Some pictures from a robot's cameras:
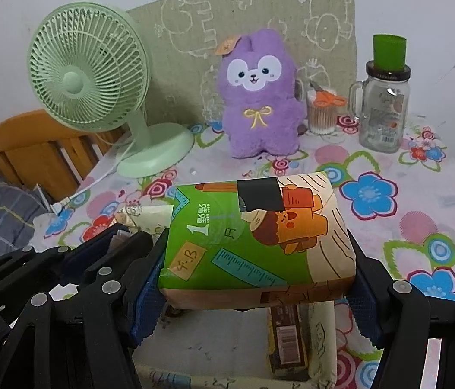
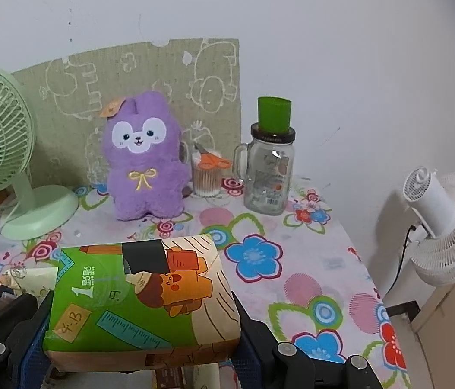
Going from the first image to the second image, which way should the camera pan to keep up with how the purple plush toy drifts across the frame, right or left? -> Left.
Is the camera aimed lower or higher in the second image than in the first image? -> Higher.
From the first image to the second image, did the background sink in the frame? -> Yes.
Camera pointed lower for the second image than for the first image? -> No.
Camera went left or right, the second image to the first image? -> Left.
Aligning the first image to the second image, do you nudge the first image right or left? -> Left.
